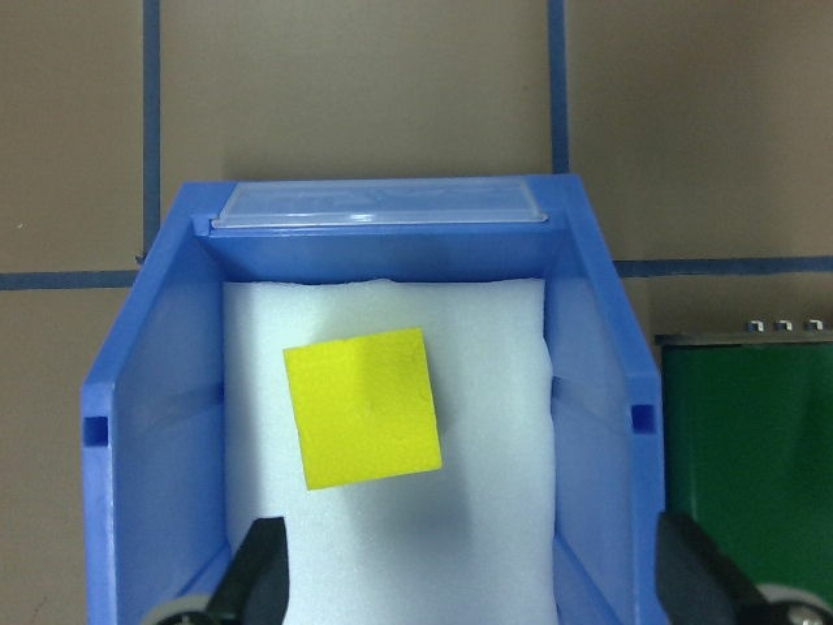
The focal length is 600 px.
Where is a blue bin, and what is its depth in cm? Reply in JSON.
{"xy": [151, 396], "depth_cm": 24.0}
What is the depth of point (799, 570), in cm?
27.5
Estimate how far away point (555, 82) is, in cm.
34.6
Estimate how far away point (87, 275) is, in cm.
34.6
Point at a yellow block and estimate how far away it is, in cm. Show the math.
Position in the image: (362, 402)
Opposite edges: (352, 339), (375, 477)
Size in pixels = sqrt((375 - 352)^2 + (477 - 339)^2) = 140 px
Physical size ≈ 5.9 cm
Depth = focal length * physical size / size in pixels = 600 * 5.9 / 140 = 25.3 cm
